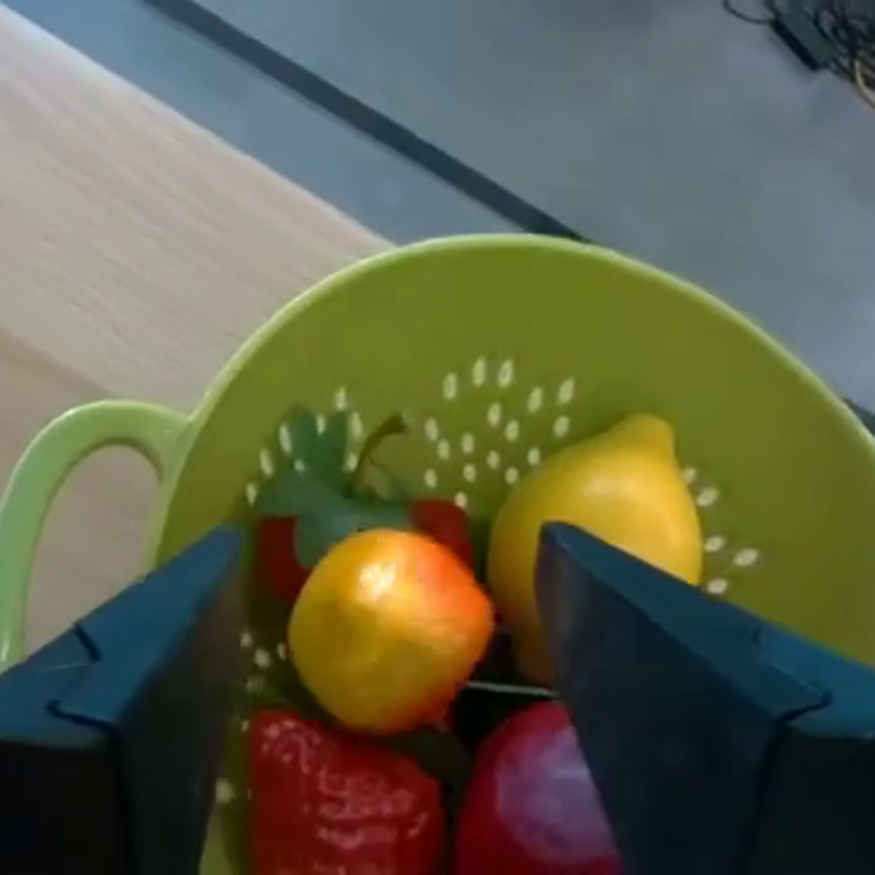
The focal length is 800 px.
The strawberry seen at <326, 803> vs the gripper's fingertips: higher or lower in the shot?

lower

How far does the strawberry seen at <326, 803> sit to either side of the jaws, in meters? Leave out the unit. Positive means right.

-0.011

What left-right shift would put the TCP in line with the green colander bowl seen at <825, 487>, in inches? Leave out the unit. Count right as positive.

3.7

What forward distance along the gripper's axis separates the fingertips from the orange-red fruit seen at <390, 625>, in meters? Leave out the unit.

0.018

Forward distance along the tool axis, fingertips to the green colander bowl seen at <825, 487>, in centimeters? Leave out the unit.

5.6

